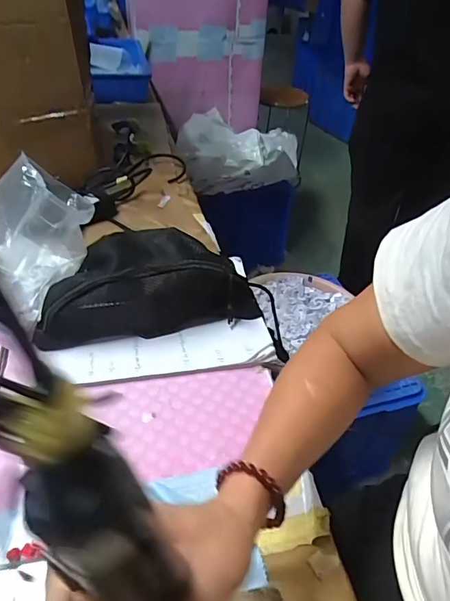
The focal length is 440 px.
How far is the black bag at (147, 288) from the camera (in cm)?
58.0
